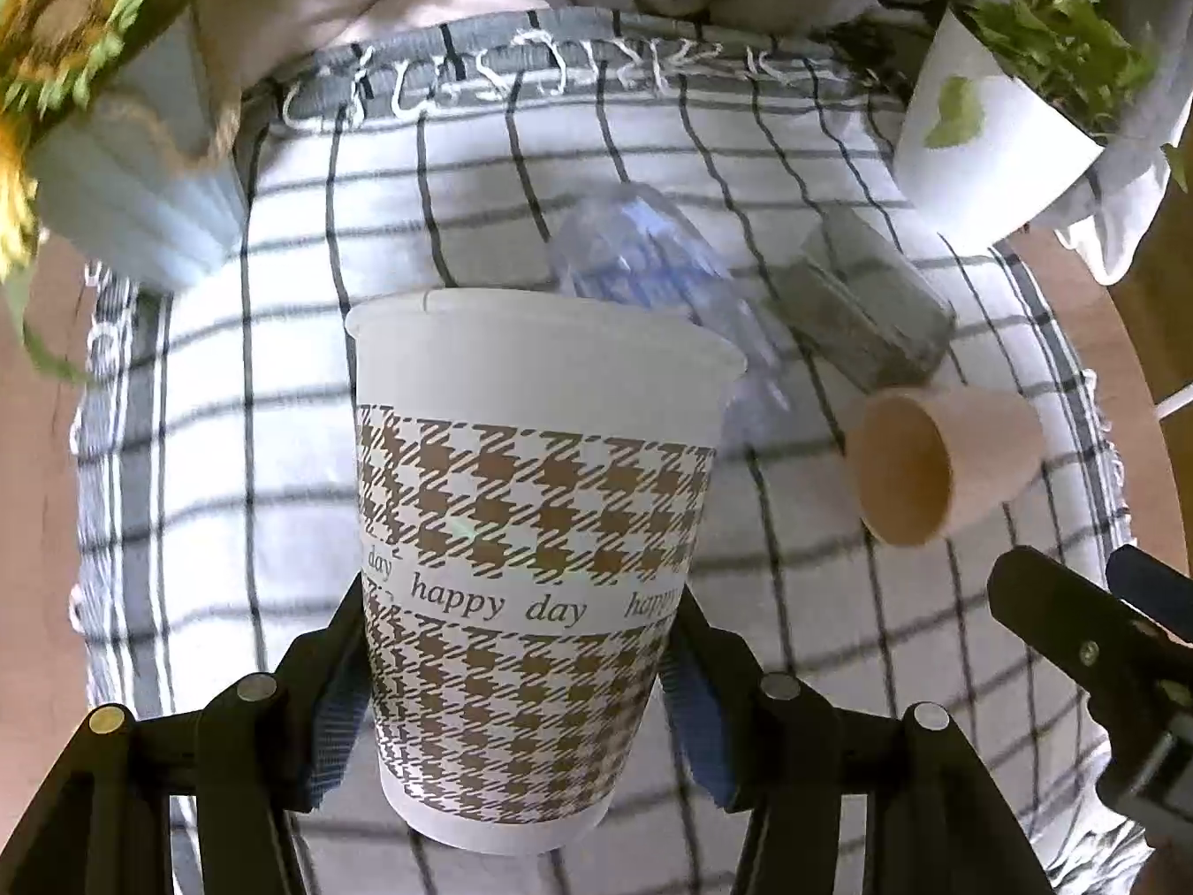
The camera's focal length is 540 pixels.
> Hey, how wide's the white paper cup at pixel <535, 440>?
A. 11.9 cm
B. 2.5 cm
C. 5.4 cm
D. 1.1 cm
C. 5.4 cm
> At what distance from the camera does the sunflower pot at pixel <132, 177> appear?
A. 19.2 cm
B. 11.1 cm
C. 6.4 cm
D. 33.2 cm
A. 19.2 cm
